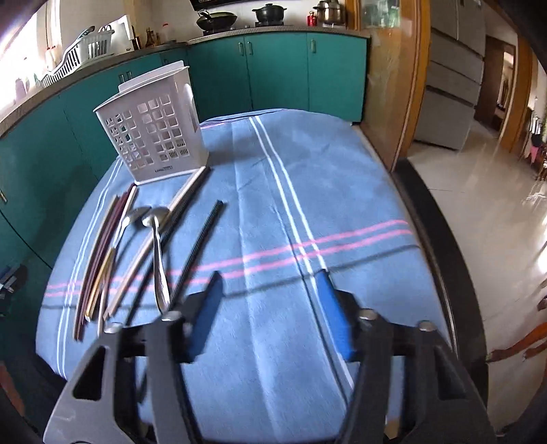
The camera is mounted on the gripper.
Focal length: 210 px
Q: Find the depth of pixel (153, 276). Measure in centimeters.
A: Around 19.6 cm.
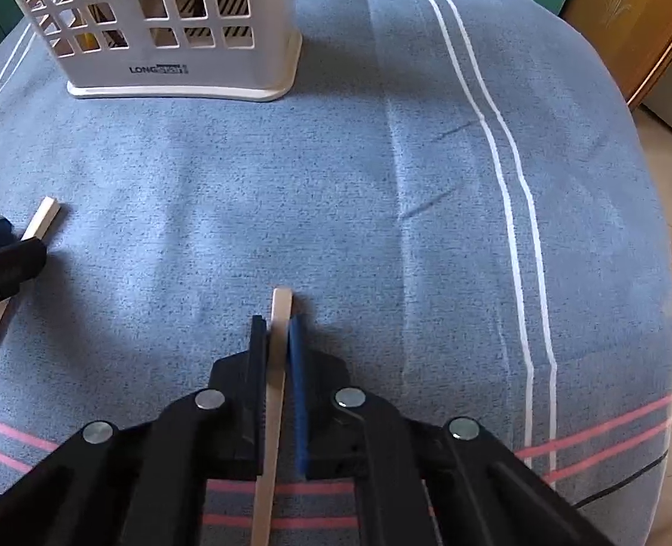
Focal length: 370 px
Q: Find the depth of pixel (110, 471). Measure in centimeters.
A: Around 5.5 cm.
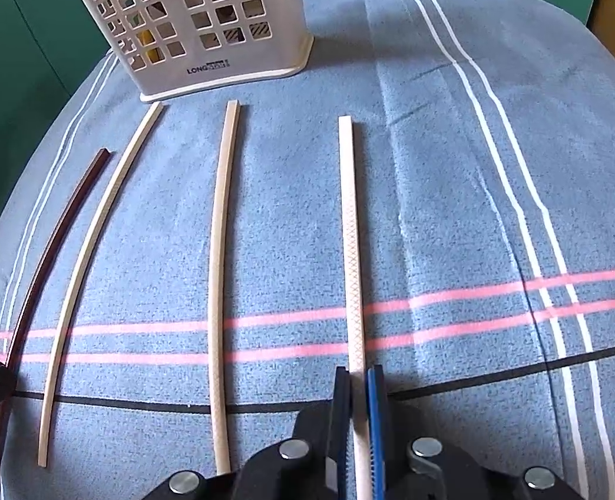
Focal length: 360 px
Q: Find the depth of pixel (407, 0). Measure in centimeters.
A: Around 25.2 cm.
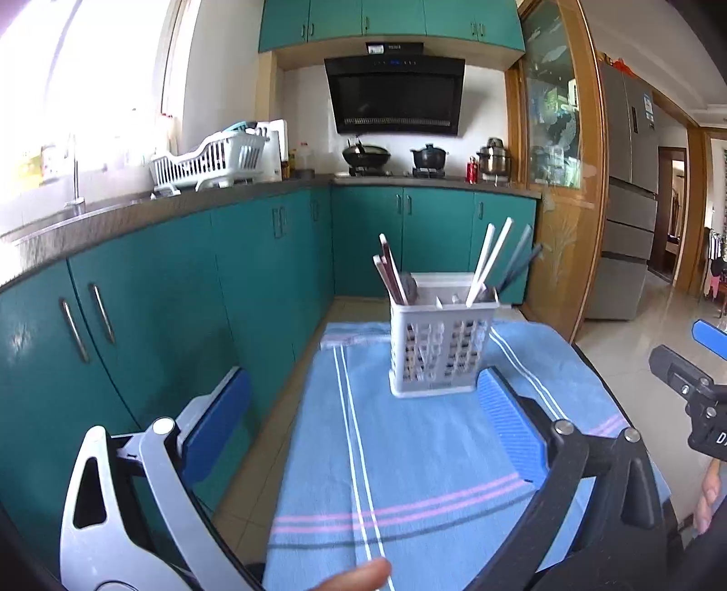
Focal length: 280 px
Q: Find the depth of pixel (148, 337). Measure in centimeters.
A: Around 37.9 cm.
